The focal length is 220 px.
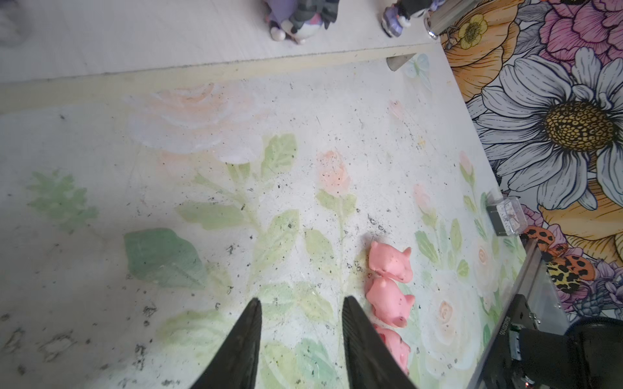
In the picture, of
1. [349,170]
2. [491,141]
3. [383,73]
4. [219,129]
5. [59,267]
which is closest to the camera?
[59,267]

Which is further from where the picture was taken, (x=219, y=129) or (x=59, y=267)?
(x=219, y=129)

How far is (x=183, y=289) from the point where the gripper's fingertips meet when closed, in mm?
90

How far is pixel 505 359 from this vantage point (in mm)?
304

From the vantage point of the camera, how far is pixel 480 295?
330 mm

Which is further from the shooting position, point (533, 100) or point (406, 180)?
point (533, 100)

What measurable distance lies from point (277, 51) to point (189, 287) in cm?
15.5

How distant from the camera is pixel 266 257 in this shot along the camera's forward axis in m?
0.173

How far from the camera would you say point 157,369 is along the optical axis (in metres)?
0.125

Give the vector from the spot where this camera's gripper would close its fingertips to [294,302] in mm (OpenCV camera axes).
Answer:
(-7, 36, 82)

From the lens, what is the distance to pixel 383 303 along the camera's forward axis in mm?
200

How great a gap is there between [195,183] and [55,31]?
3.68 inches

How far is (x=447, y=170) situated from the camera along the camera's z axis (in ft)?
1.217

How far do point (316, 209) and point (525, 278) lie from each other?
0.514 meters

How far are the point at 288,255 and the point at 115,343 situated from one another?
114mm

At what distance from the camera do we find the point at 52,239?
116 mm

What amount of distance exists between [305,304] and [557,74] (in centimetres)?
65.1

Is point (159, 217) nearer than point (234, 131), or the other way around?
point (159, 217)

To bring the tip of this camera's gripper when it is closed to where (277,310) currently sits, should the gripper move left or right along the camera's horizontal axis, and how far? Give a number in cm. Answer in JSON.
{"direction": "left", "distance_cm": 1.9}

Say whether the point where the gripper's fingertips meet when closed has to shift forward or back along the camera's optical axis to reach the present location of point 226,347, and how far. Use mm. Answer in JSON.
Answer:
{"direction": "back", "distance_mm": 26}

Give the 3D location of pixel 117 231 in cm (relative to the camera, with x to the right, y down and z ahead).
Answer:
(-11.1, 2.5, 13.0)

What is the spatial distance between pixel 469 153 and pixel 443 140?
0.319ft

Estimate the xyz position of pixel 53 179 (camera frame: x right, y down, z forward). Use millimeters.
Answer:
(-139, -4, 121)

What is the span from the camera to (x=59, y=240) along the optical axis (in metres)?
0.117

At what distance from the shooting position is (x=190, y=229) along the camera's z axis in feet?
0.493

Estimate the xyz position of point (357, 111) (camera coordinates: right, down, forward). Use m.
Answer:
(0.069, -0.090, 0.279)

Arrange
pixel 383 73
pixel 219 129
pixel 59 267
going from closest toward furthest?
pixel 59 267 → pixel 219 129 → pixel 383 73
